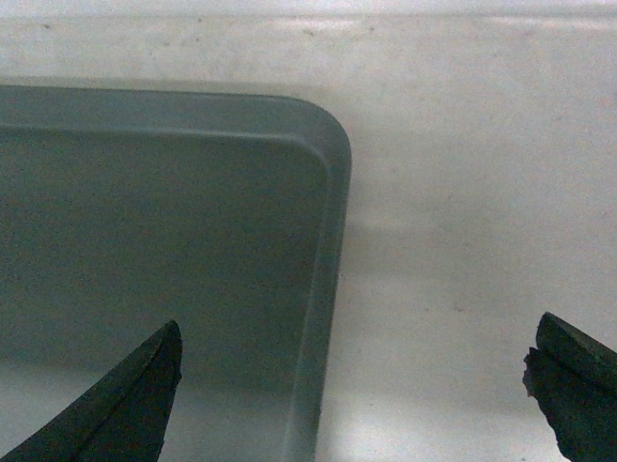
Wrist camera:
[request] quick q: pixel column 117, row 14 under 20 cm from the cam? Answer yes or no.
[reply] No.
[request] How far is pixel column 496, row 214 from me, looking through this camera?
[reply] 15.2 cm.
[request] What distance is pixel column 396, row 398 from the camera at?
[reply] 12.9 cm.
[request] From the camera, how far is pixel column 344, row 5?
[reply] 22.4 cm.
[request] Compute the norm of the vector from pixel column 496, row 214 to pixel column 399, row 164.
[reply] 4.1 cm.
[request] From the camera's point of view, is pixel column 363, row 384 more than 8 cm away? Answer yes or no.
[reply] Yes.
